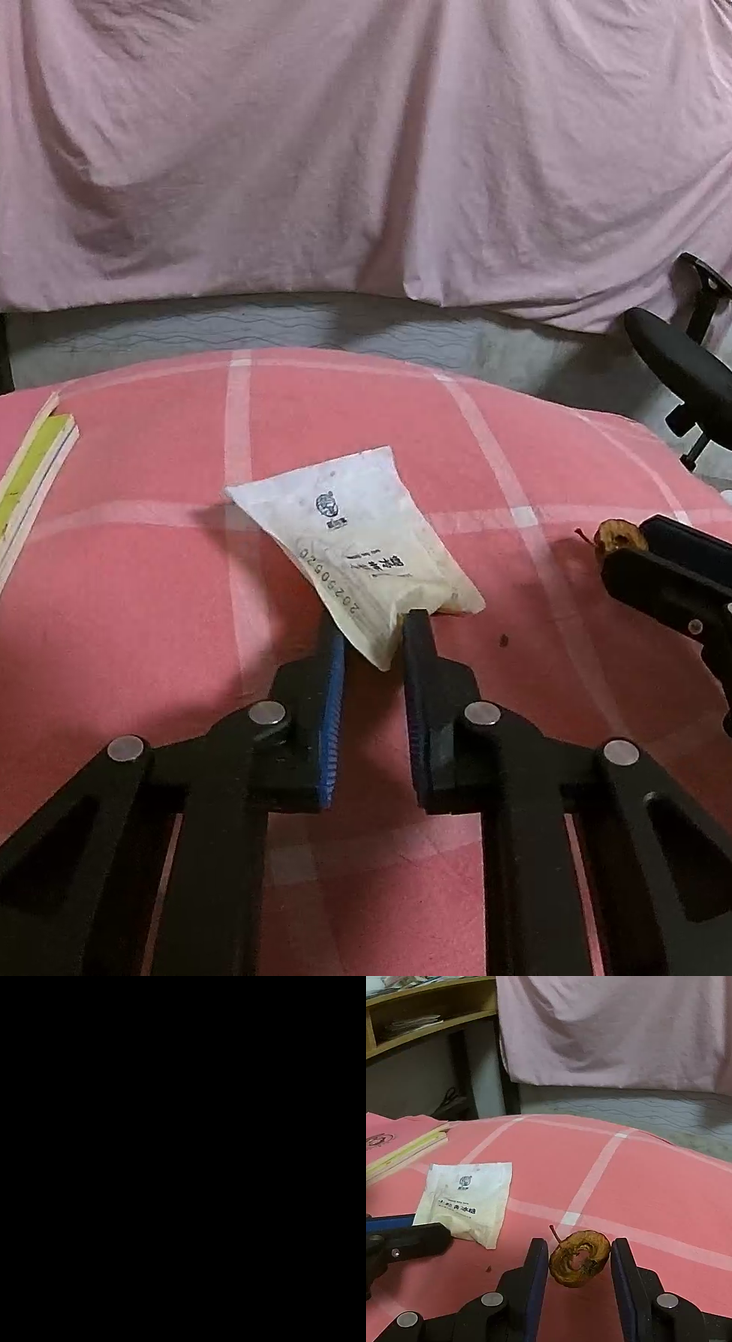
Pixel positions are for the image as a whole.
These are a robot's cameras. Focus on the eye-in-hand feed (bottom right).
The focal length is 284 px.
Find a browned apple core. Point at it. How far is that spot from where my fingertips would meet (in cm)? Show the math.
Where the fingertips would meet: at (577, 1250), depth ≈ 12.9 cm
Browned apple core: at (579, 1258), depth ≈ 12.7 cm
Ahead = object depth - fingertip depth = 12.7 - 12.9 = -0.2 cm
Right of the fingertips ≈ 0.1 cm
Down from the fingertips ≈ 0.3 cm
Distance = sqrt(ahead^2 + right^2 + down^2) = sqrt((-0.2)^2 + 0.1^2 + 0.3^2) = 0.4 cm
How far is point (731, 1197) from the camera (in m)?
0.165
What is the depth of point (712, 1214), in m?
0.154
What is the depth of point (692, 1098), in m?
0.839
